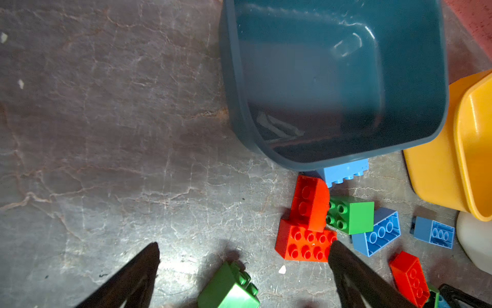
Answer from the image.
Operator: Would a small rightward step of the gripper, as seen by the wrist camera, shrink its side-to-side gap to the red brick at <303, 245>?
[a] yes [b] no
Robot: a
Operator: Which way should a wrist camera swing, right or left, to re-center its view from the green brick at <228, 288> to the red brick at <303, 245>?
[a] right [b] left
Robot: a
